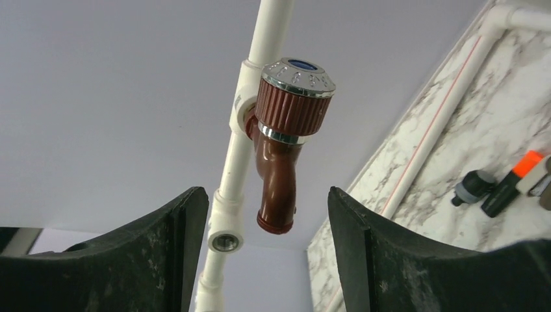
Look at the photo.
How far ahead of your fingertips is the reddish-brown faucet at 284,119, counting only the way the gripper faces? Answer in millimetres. 18 mm ahead.
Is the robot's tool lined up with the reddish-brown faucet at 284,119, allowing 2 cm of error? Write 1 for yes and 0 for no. 0
